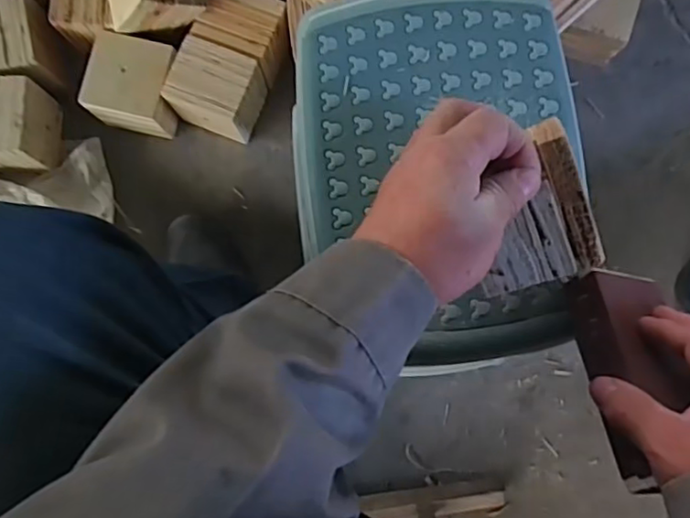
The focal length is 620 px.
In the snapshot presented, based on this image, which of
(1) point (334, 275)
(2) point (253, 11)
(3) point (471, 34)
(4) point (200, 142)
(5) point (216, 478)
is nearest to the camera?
(5) point (216, 478)

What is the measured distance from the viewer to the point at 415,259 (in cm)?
31.5

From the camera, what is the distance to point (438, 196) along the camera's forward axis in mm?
320

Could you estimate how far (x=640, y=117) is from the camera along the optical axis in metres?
0.81

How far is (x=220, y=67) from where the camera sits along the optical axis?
741 mm

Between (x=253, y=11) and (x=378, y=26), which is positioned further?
(x=253, y=11)

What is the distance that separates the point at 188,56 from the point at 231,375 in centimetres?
56.8

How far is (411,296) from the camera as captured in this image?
0.31m

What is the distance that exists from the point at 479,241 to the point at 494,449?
520 millimetres

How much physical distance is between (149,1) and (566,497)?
756 mm

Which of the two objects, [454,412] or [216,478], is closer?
[216,478]

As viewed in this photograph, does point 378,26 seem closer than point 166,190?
Yes

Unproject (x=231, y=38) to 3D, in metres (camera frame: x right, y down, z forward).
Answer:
(-0.138, -0.267, 0.750)

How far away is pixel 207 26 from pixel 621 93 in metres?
0.54

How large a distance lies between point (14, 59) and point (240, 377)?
2.277 ft

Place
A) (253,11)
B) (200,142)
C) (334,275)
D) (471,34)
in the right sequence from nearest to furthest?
(334,275) → (471,34) → (253,11) → (200,142)

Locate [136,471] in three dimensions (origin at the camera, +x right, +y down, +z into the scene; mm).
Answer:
(-84, 86, 249)

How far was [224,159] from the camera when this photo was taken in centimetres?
82.5

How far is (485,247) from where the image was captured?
1.062ft

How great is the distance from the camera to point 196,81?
0.74 meters

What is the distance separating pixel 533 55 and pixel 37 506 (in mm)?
457

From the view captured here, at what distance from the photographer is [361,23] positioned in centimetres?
51.0

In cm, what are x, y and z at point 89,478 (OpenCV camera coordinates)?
(-10.5, 9.0, 25.4)
